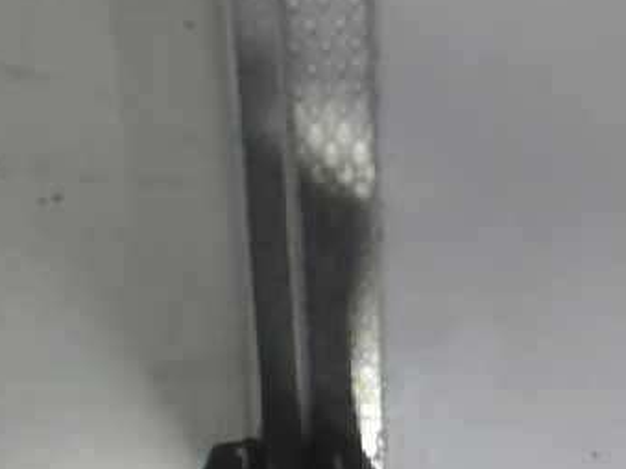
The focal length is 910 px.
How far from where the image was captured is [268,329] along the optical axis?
4.86 inches

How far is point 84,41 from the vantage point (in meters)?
0.11

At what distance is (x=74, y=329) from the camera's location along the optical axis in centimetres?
12.4

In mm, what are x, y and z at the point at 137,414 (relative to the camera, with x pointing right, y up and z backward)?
(-25, -26, -129)

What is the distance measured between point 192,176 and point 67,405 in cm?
3.8

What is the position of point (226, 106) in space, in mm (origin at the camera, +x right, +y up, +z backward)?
(-11, 17, -117)

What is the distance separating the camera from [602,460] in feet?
0.46

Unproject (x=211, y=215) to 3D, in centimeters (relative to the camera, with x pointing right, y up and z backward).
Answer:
(-1.4, 0.3, -12.2)

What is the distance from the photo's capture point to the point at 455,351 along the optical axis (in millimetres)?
131

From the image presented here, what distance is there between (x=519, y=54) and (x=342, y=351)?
1.79 inches

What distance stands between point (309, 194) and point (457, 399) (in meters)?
0.04

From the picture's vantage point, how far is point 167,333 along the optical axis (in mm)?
126

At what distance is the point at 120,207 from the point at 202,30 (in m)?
0.03

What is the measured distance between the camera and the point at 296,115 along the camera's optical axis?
0.12 m

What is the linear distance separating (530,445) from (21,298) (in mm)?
77

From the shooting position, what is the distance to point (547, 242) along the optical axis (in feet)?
0.42

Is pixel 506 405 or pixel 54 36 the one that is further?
pixel 506 405

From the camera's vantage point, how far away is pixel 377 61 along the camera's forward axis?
116 mm

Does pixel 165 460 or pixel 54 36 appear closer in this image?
pixel 54 36

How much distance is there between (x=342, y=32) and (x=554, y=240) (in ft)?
0.14
